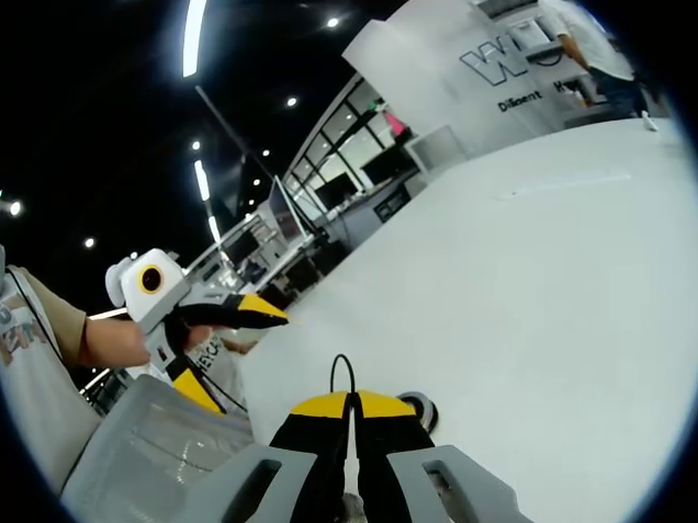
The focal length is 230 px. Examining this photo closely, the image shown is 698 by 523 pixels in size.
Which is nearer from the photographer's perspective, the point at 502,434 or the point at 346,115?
the point at 502,434

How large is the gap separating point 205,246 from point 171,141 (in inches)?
116.18

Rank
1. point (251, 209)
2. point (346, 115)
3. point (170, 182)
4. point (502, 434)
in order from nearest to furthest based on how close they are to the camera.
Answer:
point (502, 434) → point (170, 182) → point (346, 115) → point (251, 209)

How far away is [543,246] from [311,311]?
460mm

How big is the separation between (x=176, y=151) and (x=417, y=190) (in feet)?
9.118

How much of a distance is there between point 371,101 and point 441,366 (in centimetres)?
369.4

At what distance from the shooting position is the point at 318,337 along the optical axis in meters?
0.381

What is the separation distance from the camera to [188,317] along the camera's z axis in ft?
0.655

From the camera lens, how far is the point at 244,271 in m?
3.492

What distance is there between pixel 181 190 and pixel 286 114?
6.320ft

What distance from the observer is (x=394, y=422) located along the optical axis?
2.66 inches

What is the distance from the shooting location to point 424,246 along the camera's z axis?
0.437 metres

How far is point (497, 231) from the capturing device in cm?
30.4

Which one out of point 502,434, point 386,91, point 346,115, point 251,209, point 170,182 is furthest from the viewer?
point 251,209

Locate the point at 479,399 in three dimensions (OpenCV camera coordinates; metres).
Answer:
(0.096, 0.100, 0.130)

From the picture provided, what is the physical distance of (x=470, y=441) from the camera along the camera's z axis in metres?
0.105

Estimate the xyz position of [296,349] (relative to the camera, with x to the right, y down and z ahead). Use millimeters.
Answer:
(-94, 156, 388)

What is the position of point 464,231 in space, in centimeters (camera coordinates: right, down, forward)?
(20.6, -5.5, 37.7)

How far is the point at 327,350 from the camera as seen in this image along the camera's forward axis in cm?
32.5

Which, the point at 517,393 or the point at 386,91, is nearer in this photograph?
the point at 517,393

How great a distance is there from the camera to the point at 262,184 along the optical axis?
15.341 ft

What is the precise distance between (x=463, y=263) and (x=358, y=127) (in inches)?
146.86

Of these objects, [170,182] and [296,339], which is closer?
[296,339]
